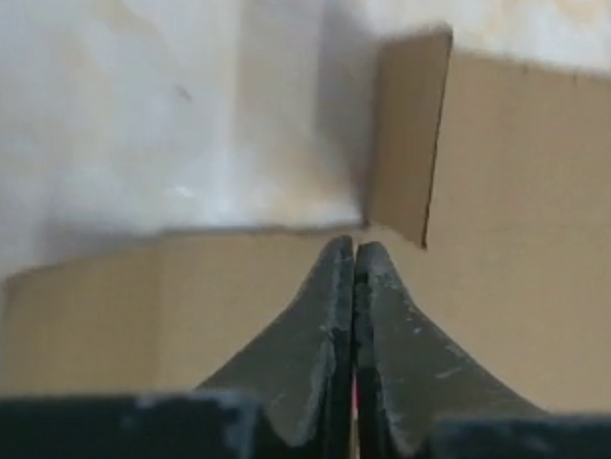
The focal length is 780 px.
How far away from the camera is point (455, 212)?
0.868 feet

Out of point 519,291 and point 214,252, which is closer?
point 214,252

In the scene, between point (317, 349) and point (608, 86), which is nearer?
point (317, 349)

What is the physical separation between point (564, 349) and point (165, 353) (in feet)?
0.540

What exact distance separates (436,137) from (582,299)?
0.112m

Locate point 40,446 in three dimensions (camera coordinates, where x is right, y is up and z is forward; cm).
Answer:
(-1.1, -0.9, 3.5)

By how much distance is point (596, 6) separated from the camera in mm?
289

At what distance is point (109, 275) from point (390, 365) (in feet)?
0.431

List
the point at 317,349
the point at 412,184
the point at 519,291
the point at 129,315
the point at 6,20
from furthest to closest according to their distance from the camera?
the point at 519,291, the point at 412,184, the point at 129,315, the point at 6,20, the point at 317,349

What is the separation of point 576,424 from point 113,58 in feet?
0.603

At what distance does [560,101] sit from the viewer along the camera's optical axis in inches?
11.21

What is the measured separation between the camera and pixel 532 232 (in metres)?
0.285

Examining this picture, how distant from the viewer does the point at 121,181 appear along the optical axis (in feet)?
0.671

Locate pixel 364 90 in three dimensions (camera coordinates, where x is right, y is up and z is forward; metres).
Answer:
(0.019, 0.044, 0.239)

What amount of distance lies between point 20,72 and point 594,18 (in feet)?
0.698

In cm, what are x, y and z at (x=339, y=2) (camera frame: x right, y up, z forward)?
(1.0, 6.9, 23.0)

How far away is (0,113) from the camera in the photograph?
18.8cm

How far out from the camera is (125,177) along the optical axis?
20.5 centimetres

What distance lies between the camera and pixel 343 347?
9.6cm

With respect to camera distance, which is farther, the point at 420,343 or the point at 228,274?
the point at 228,274

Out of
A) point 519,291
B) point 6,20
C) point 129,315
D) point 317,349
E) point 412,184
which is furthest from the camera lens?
point 519,291

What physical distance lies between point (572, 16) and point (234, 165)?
0.151 meters

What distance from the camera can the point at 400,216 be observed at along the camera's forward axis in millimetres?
245
